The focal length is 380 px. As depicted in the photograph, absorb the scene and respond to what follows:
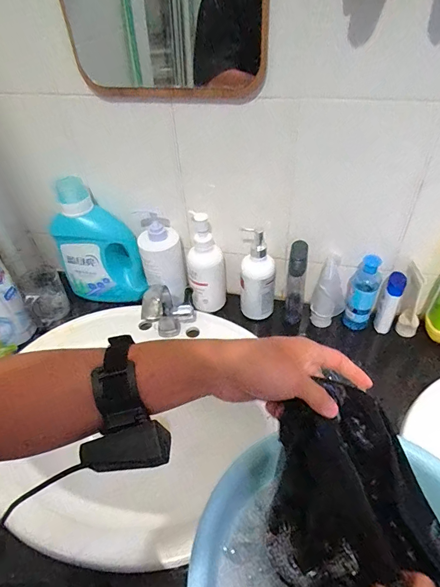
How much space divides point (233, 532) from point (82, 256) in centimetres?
56.3

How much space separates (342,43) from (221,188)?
285 mm

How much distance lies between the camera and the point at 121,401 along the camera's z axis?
12.25 inches

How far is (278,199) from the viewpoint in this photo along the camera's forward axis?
68.5 cm

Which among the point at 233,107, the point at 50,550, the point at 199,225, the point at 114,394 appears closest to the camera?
the point at 114,394

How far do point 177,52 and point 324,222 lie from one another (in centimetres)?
169.6

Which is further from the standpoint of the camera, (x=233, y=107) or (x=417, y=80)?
(x=233, y=107)

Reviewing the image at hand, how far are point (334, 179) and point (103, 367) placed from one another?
0.501 metres

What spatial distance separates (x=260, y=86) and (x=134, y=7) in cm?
79.7

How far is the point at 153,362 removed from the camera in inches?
12.35

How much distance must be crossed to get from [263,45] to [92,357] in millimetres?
452

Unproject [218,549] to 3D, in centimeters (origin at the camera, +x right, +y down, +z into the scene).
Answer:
(-0.2, 29.0, 42.5)

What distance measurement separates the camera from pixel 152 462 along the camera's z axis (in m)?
0.301

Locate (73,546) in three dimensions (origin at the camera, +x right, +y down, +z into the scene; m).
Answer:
(-0.196, 0.338, 0.501)

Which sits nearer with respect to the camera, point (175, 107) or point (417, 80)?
point (417, 80)

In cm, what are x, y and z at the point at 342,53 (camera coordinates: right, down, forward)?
(16.1, -31.6, 49.4)

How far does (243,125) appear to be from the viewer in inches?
23.40

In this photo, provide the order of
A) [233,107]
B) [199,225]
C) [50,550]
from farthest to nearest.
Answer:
[199,225], [233,107], [50,550]

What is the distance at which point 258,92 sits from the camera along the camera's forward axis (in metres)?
0.547

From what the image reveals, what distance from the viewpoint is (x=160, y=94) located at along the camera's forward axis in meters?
0.609

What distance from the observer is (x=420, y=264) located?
67.7 centimetres

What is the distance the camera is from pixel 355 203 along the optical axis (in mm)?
650

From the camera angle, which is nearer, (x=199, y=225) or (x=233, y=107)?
(x=233, y=107)
